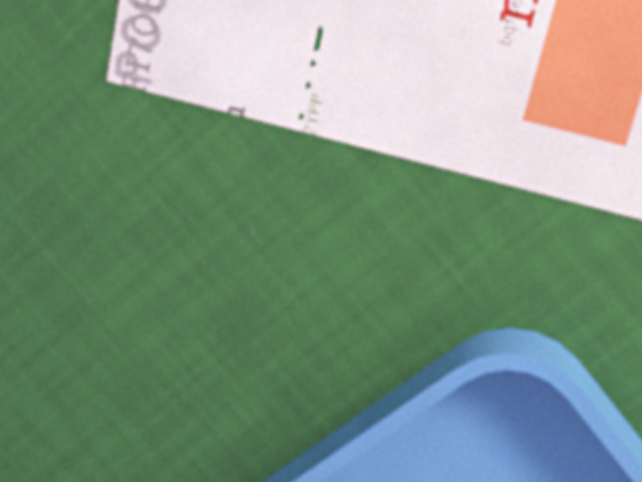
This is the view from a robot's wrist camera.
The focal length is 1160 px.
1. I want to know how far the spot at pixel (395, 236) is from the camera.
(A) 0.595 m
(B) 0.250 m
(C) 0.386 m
(C) 0.386 m
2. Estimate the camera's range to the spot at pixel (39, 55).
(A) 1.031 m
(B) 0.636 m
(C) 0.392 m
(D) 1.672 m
(C) 0.392 m
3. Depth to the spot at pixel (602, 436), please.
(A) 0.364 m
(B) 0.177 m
(A) 0.364 m
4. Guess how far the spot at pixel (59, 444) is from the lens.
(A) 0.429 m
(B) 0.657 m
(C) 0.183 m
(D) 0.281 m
(A) 0.429 m
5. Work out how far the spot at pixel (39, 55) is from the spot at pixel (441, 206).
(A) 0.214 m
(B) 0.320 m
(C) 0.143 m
(C) 0.143 m
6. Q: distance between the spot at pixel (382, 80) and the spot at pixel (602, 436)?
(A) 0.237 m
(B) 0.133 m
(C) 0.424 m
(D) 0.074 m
(B) 0.133 m
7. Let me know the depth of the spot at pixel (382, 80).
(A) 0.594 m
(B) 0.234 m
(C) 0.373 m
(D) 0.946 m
(C) 0.373 m
